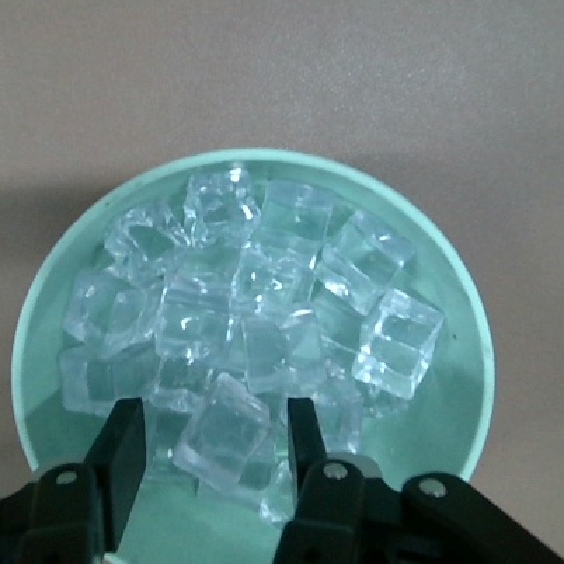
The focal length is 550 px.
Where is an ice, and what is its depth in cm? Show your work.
Pixel: (361, 261)
Edge pixels: (335, 293), (388, 226)
Size in the image = √((388 - 335)² + (293 - 226)²) = 85 px
Physical size ≈ 2.6 cm
Depth = focal length × physical size / size in the image = 550 × 2.6 / 85 = 16.8 cm
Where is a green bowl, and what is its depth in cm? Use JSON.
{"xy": [177, 528], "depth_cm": 17.1}
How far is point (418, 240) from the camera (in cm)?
15.0
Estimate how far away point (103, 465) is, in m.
0.12
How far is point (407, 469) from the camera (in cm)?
16.4
